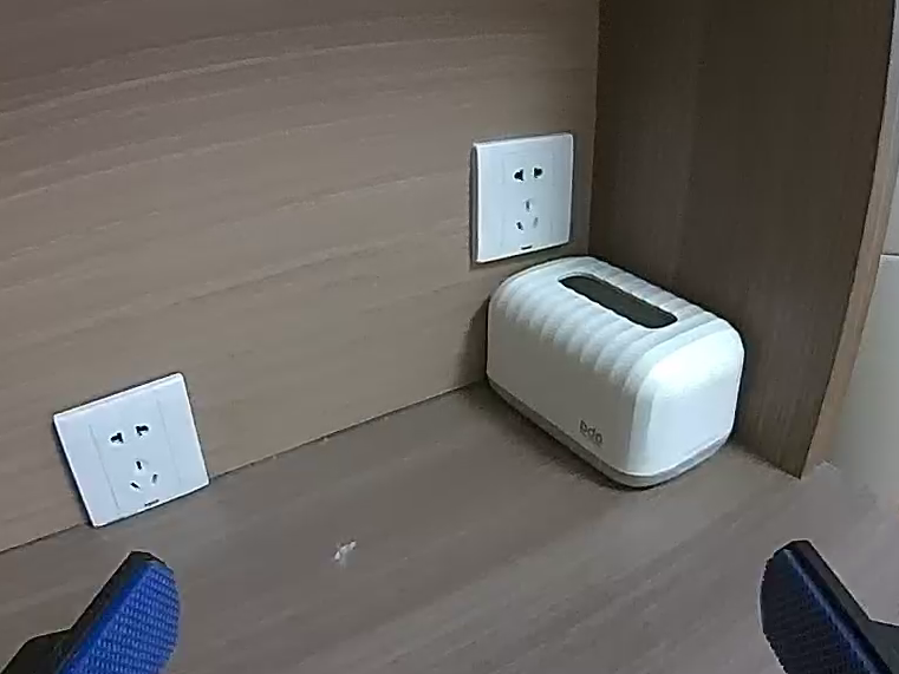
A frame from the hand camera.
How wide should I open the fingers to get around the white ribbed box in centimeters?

12.6 cm

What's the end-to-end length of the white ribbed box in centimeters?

19.1 cm

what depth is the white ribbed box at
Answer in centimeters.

42.8 cm

